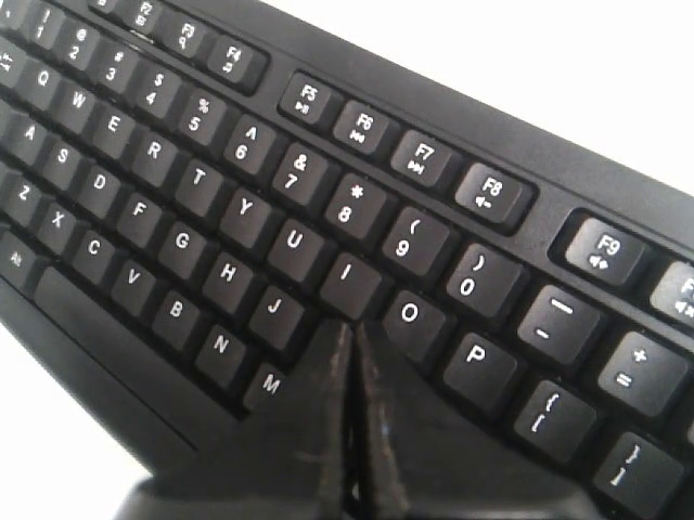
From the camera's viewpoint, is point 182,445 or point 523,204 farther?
point 182,445

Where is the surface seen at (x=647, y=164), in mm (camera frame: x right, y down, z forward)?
(75, -19, 134)

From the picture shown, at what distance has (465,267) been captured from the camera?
131mm

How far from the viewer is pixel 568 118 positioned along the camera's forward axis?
0.466 ft

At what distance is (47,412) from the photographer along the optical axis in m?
0.200

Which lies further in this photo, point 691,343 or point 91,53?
point 91,53

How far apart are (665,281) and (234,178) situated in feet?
0.379

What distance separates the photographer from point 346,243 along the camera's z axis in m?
0.146

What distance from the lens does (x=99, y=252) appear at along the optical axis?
17.6 cm

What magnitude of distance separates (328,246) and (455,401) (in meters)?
0.052

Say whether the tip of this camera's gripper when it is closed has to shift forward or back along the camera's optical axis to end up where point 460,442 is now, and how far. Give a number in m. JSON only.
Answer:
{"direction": "back", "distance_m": 0.052}

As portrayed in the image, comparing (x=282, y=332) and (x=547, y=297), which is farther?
(x=282, y=332)

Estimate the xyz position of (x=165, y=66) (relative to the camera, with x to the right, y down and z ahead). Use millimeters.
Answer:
(-58, -55, 172)

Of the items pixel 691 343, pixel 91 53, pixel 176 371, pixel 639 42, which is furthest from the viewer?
pixel 91 53

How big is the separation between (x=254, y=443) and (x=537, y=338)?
0.080m

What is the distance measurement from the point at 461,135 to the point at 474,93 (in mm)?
21

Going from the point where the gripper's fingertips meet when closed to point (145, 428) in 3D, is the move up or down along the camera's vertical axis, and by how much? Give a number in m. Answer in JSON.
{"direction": "down", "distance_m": 0.026}

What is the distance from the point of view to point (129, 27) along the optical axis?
0.581ft

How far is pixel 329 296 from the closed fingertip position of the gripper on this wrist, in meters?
0.031

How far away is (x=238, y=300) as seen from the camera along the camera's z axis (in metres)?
0.155

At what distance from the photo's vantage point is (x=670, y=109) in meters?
0.137

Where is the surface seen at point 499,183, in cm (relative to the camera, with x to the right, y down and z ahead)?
(3.7, -1.3, 12.9)

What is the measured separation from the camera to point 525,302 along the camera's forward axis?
12.7 centimetres

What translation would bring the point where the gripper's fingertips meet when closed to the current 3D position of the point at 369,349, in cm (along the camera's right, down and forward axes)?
(0.3, -1.3, -2.1)

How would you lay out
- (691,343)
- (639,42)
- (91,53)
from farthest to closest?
(91,53), (639,42), (691,343)

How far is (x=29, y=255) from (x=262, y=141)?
0.320 ft

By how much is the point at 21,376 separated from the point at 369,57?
17.6cm
